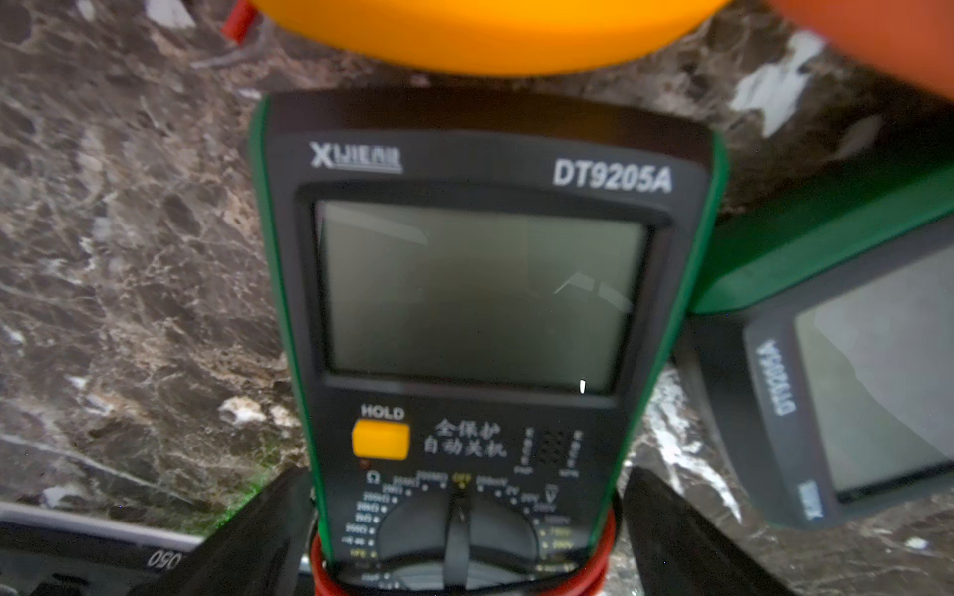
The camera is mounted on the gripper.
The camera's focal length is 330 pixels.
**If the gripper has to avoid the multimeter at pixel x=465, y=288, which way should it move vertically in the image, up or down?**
down

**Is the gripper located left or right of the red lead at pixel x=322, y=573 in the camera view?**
right

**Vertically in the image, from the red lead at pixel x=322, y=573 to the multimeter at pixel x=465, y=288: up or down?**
up

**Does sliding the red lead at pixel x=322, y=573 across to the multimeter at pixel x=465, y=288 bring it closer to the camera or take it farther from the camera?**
closer

